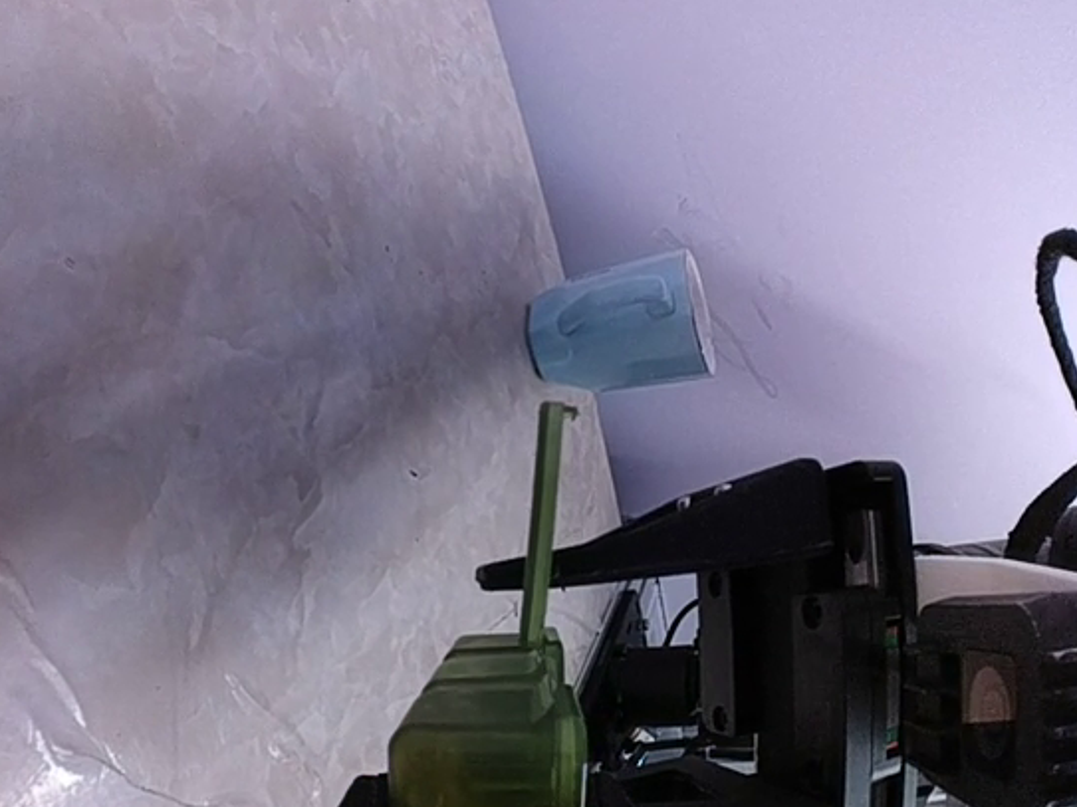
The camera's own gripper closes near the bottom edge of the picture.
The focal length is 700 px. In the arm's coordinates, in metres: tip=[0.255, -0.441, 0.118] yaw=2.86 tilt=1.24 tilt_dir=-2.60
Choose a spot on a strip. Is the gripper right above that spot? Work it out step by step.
Strip: pixel (484, 784)
Going straight down, the gripper lands at: (71, 737)
Error right in the picture ≈ -0.018 m, after correcting for the viewing angle (in raw pixels, the point is right of the landing spot)
Error up in the picture ≈ 0.006 m, after correcting for the viewing angle (in raw pixels, the point is below the landing spot)
Picture right, in the arm's axes = (cos(yaw), sin(yaw)) = (cos(2.86), sin(2.86)) = (-0.961, 0.278)
Picture up, in the arm's axes = (-sin(yaw), cos(yaw)) = (-0.278, -0.961)
Move = error right * picture right + error up * picture up = -0.018 * (-0.961, 0.278) + 0.006 * (-0.278, -0.961) = (0.016, -0.011) m
Goal = tip + move = (0.255, -0.441) + (0.016, -0.011) = (0.271, -0.452) m
Length of the move = sqrt(0.016^2 + (-0.011)^2) = 0.019 m
Lined up (within 0.02 m)? 0.019 < 0.02, so yes
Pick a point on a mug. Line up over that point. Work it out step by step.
Mug: pixel (619, 322)
Going straight down, the gripper lands at: (71, 737)
Error right in the picture ≈ 0.269 m
Error up in the picture ≈ 0.218 m
Picture right, in the arm's axes = (cos(yaw), sin(yaw)) = (cos(2.86), sin(2.86)) = (-0.961, 0.278)
Picture up, in the arm's axes = (-sin(yaw), cos(yaw)) = (-0.278, -0.961)
Move = error right * picture right + error up * picture up = 0.269 * (-0.961, 0.278) + 0.218 * (-0.278, -0.961) = (-0.319, -0.135) m
Goal = tip + move = (0.255, -0.441) + (-0.319, -0.135) = (-0.064, -0.576) m
Length of the move = sqrt((-0.319)^2 + (-0.135)^2) = 0.346 m
Lined up to begin with (within 0.02 m)? 0.346 >= 0.02, so no
